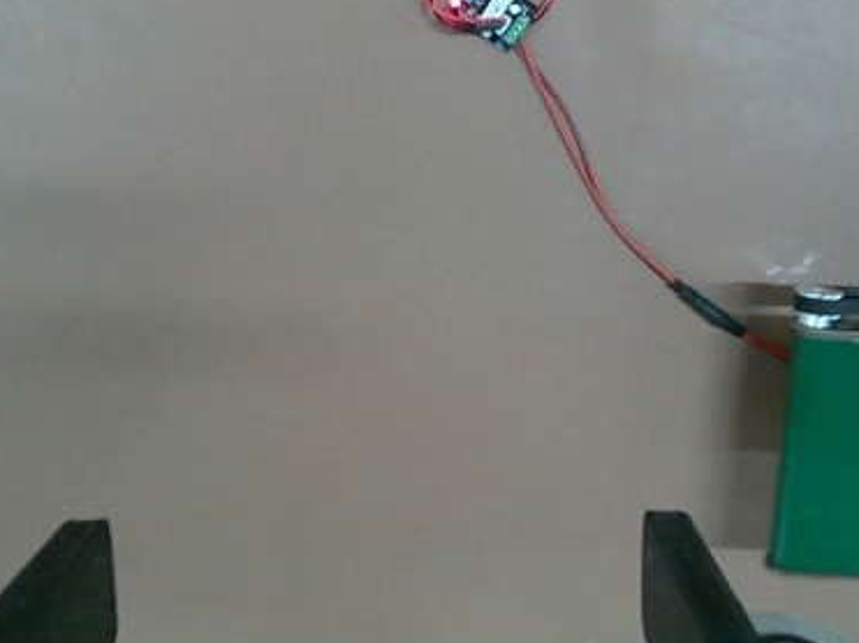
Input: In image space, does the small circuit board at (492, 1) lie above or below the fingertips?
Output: above
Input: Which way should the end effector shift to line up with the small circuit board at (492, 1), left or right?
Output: right
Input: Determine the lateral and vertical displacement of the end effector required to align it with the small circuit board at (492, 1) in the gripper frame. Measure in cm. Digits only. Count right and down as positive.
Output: (4, -15)
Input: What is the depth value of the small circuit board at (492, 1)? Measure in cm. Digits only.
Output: 57
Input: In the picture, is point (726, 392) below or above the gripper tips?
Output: above
